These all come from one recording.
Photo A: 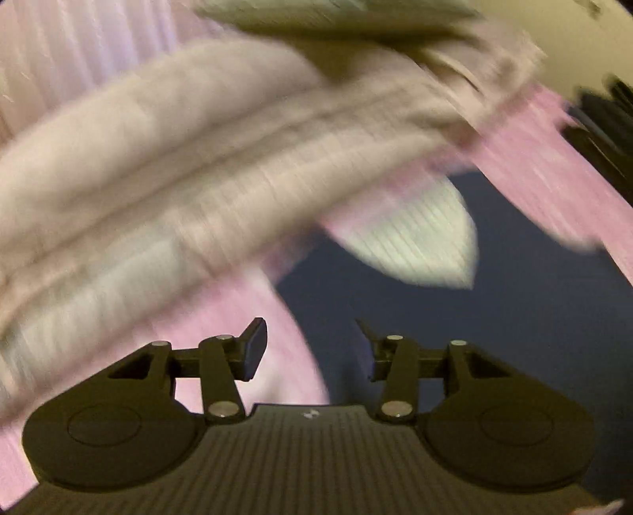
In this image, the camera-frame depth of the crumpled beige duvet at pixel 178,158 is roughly 8.5 inches.
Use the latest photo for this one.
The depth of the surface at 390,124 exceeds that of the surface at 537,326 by 3.6 inches.
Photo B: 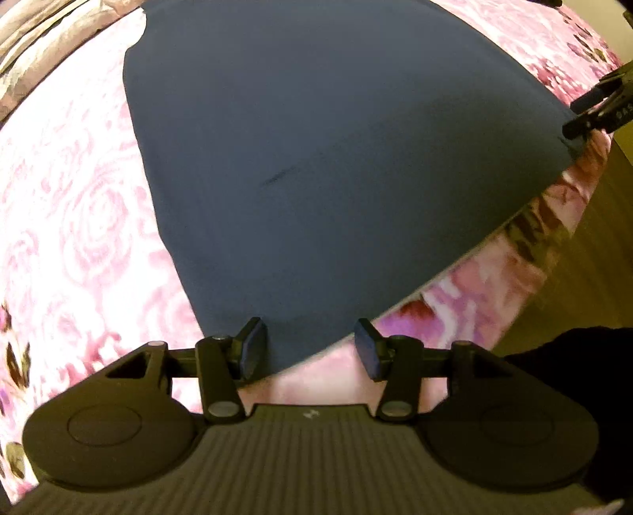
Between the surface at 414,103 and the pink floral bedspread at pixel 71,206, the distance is 13.1 inches.
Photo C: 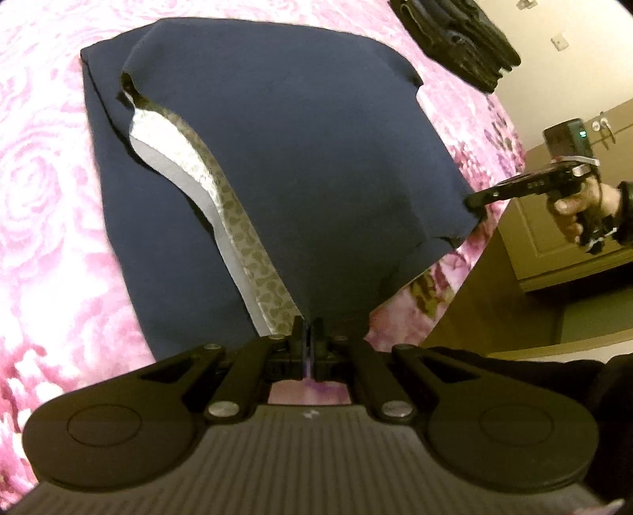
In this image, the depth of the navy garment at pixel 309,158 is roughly 9.1 inches.
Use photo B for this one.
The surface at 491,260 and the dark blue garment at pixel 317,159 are 5.8 inches apart.
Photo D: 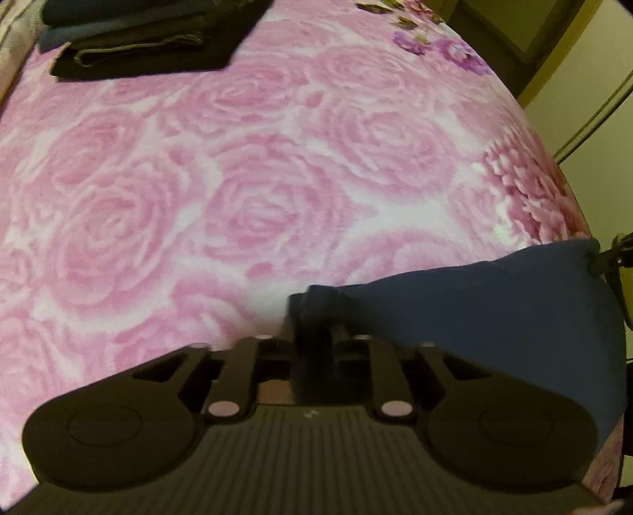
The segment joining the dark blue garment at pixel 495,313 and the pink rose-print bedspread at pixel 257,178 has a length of 7.2 inches.
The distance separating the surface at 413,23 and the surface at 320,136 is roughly 12.1 inches.
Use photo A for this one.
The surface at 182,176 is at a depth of 8.7 inches.
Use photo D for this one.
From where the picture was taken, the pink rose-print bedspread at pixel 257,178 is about 7.7 inches away.
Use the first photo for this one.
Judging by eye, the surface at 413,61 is 12.7 inches from the camera.
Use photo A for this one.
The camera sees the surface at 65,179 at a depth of 6.8 inches.
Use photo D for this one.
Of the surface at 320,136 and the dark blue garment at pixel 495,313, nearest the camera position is the dark blue garment at pixel 495,313.
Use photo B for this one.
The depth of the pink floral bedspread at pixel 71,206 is 8.4 inches.
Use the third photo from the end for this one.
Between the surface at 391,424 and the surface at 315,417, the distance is 0.7 inches.
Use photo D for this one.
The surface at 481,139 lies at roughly 9.3 inches from the camera.
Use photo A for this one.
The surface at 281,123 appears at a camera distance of 9.8 inches.
